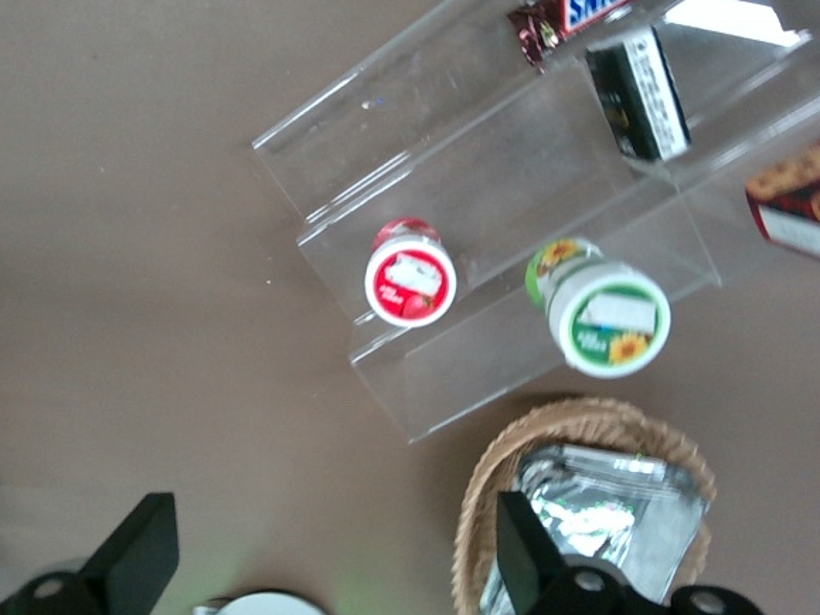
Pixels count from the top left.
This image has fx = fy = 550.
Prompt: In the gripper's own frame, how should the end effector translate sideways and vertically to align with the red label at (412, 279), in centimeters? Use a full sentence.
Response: Aligning the claw with the red label at (412, 279) in the gripper's own frame takes 3.2 cm right and 4.8 cm up.

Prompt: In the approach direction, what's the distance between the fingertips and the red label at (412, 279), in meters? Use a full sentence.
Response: In the pointing direction, the distance still to close between the jaws and the red label at (412, 279) is 0.178 m.

